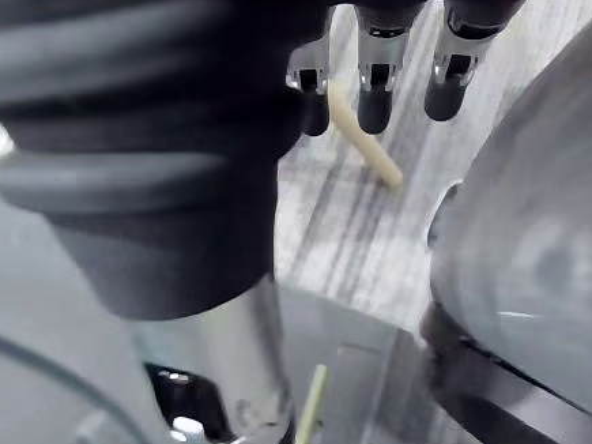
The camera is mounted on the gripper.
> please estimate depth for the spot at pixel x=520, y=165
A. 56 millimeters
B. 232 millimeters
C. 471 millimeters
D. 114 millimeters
D
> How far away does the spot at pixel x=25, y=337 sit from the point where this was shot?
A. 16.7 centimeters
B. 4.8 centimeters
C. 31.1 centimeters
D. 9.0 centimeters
A
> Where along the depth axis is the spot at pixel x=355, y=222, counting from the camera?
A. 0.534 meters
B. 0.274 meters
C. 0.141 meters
A
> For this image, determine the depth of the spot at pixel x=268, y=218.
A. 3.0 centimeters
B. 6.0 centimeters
B
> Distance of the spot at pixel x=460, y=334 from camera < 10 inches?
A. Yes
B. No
A
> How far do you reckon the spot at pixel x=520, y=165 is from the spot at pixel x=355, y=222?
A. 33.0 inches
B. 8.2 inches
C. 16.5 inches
C
